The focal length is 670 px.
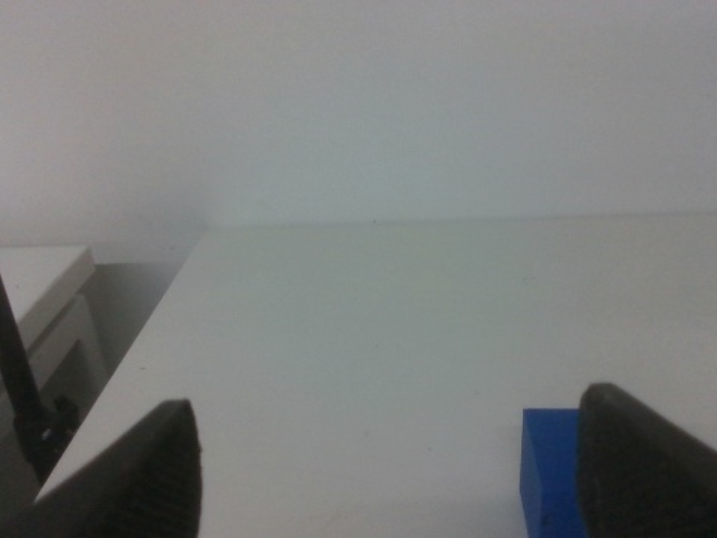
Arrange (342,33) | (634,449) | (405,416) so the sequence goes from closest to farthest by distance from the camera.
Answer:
(634,449), (405,416), (342,33)

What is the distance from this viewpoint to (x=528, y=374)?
1.363 ft

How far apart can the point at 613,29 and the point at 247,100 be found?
0.313 metres

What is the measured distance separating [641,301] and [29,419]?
44.5 centimetres

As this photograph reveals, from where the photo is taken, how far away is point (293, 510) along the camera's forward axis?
33.0cm

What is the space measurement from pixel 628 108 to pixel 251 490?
0.446m

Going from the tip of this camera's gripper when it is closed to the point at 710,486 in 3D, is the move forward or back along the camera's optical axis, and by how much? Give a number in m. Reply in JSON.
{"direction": "back", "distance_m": 0.039}

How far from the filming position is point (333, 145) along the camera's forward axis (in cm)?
61.3

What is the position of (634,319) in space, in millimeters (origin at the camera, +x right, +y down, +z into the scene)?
(191, 35, 464)

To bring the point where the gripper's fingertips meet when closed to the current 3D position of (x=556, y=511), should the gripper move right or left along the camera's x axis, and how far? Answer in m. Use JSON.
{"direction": "right", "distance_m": 0.074}

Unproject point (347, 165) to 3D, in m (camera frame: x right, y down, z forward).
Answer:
(-0.010, -0.095, 0.620)

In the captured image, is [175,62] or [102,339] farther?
[102,339]

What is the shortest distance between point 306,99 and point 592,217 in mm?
283

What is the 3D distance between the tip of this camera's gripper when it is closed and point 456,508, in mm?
225

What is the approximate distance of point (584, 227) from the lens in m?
0.604

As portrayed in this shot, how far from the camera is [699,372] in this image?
40.4 centimetres

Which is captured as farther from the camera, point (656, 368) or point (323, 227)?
point (323, 227)

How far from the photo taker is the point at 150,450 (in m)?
0.097

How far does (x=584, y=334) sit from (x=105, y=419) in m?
0.309

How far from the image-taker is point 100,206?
66.1 centimetres

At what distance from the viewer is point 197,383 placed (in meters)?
0.432

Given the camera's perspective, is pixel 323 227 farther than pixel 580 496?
Yes

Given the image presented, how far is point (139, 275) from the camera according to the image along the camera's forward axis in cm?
69.4

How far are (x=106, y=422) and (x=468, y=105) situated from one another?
1.257ft

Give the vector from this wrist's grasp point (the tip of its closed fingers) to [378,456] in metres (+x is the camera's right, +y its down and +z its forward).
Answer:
(0.004, 0.071, 0.241)

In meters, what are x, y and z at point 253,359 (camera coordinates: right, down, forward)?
(-0.070, 0.060, 0.452)

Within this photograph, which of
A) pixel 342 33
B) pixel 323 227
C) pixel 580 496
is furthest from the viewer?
pixel 323 227
